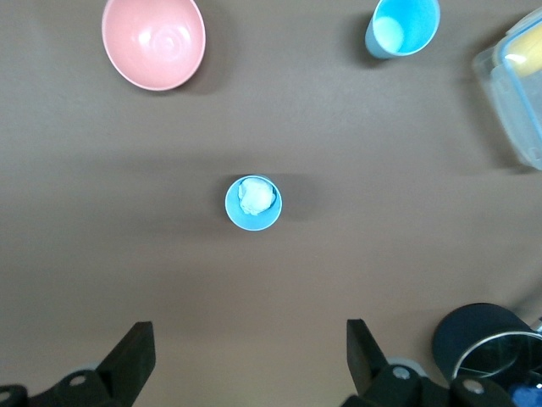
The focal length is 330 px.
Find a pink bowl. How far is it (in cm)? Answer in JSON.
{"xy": [153, 37], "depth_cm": 45.8}
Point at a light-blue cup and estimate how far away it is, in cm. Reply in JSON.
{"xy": [403, 25], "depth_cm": 44.4}
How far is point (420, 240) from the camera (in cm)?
53.0
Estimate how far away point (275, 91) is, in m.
0.480
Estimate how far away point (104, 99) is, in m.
0.491
